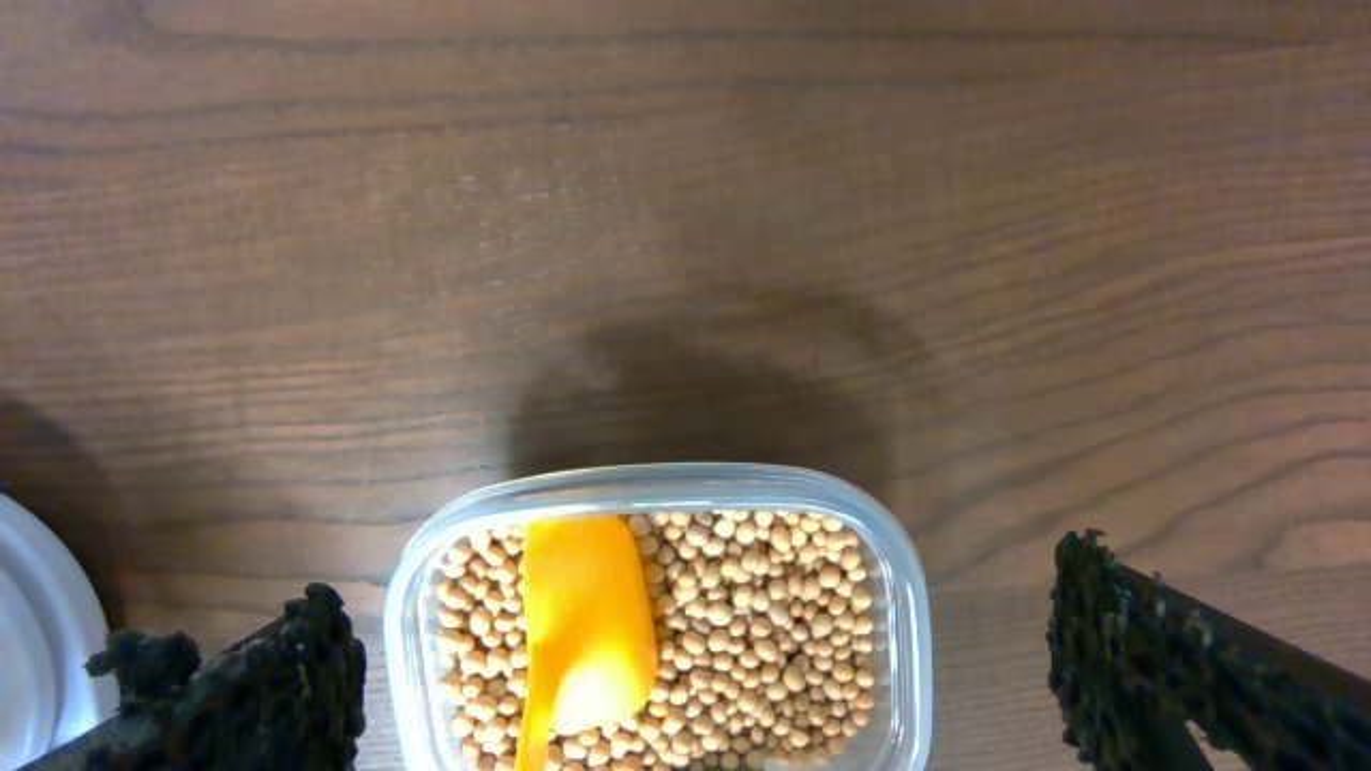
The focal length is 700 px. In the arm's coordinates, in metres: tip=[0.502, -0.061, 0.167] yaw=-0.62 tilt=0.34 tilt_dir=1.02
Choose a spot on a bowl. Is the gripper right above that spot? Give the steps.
Bowl: at (611, 491)
Where the gripper would land: (689, 471)
Error right in the picture ≈ -0.022 m
Error up in the picture ≈ -0.006 m
Picture right, in the arm's axes = (cos(yaw), sin(yaw)) = (cos(-0.62), sin(-0.62)) = (0.814, -0.581)
Picture up, in the arm's axes = (-sin(yaw), cos(yaw)) = (0.581, 0.814)
Move = error right × picture right + error up × picture up = -0.022 × (0.814, -0.581) + (-0.006) × (0.581, 0.814) = (-0.021, 0.008) m
New position = tip + move = (0.502, -0.061) + (-0.021, 0.008) = (0.481, -0.053) m
Length of the move = √((-0.021)² + 0.008²) = 0.022 m
Lined up (within 0.02 m)? 0.022 ≥ 0.02, so no
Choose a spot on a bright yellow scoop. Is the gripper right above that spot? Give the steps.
Bright yellow scoop: at (588, 613)
Where the gripper would land: (689, 471)
Error right in the picture ≈ -0.028 m
Error up in the picture ≈ -0.038 m
Picture right, in the arm's axes = (cos(yaw), sin(yaw)) = (cos(-0.62), sin(-0.62)) = (0.814, -0.581)
Picture up, in the arm's axes = (-sin(yaw), cos(yaw)) = (0.581, 0.814)
Move = error right × picture right + error up × picture up = -0.028 × (0.814, -0.581) + (-0.038) × (0.581, 0.814) = (-0.045, -0.015) m
New position = tip + move = (0.502, -0.061) + (-0.045, -0.015) = (0.457, -0.076) m
Length of the move = √((-0.045)² + (-0.015)²) = 0.047 m
Lined up (within 0.02 m)? 0.047 ≥ 0.02, so no
